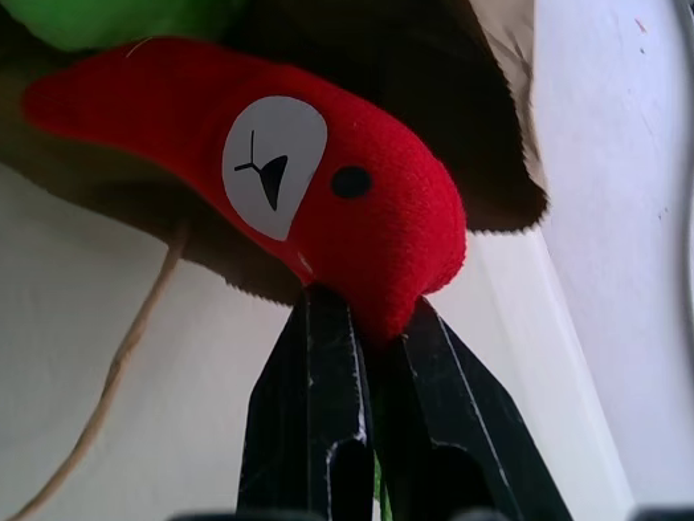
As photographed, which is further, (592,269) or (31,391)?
(592,269)

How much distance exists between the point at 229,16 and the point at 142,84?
0.065m

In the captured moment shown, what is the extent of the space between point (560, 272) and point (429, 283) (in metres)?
0.276

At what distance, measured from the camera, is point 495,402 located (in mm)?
68

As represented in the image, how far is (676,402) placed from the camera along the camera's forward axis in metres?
0.383

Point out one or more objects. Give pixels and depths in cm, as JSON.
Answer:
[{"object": "red chili toy", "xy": [297, 173], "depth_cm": 9.3}]

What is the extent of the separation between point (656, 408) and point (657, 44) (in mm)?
279

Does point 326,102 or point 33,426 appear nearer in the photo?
point 326,102

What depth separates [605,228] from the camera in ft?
1.193

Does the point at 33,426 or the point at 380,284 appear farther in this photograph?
the point at 33,426

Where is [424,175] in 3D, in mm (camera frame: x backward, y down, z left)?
(-86, -14, -13)

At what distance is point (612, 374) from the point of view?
347 millimetres

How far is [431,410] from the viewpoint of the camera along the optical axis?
2.55 inches

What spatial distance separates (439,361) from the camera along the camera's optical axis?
0.071m

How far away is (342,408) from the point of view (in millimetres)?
63

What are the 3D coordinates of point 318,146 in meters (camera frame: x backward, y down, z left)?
(-0.091, -0.020, 0.005)

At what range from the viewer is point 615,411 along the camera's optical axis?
13.54 inches
